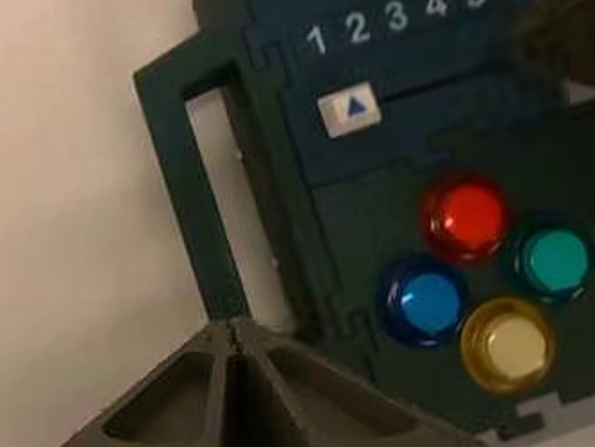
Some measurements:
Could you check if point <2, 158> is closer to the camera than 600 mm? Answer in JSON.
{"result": true}
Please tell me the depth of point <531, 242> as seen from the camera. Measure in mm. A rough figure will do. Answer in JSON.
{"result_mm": 280}
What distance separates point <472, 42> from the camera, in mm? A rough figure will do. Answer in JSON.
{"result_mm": 287}
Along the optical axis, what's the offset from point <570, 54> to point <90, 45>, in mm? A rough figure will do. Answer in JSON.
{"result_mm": 107}
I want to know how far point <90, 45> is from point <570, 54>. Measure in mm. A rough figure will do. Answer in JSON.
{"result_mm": 209}
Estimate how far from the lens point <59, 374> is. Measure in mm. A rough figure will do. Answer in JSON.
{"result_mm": 342}
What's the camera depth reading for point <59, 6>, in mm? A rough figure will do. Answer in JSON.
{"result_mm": 347}
